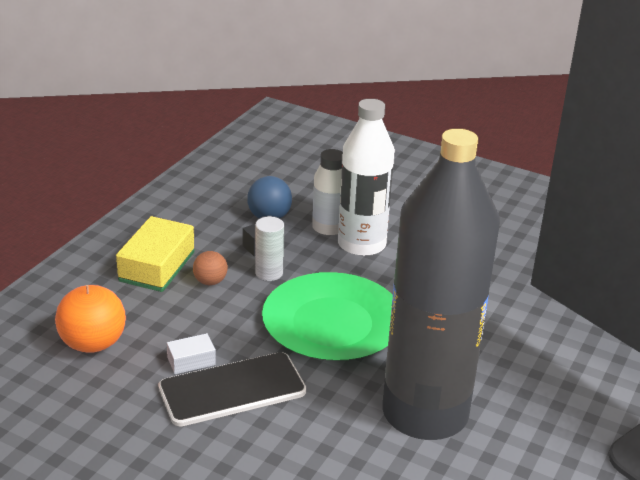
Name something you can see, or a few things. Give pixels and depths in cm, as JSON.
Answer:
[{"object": "phone", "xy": [231, 388], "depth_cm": 107.1}, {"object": "plate", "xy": [329, 315], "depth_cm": 118.3}]

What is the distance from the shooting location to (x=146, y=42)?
358.1 cm

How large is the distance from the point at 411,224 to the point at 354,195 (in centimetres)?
33.3

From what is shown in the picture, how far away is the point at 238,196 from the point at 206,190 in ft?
0.147

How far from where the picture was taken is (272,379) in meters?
1.084

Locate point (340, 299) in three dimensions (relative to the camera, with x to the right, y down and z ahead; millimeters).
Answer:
(23, 68, 1208)

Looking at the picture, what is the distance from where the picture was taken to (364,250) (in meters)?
1.286

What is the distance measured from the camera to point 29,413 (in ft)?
3.418

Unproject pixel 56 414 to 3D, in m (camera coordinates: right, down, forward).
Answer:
(-0.260, 0.172, 1.042)

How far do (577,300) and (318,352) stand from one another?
10.75 inches

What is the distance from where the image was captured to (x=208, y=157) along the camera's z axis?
1.474 meters

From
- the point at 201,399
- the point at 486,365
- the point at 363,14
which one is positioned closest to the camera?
the point at 201,399

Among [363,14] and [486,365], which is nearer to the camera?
[486,365]

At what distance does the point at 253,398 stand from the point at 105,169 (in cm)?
228.4

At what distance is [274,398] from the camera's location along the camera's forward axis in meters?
1.062

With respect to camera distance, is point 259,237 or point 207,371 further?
point 259,237

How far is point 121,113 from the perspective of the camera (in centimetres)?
354.2

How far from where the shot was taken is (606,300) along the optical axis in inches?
41.40
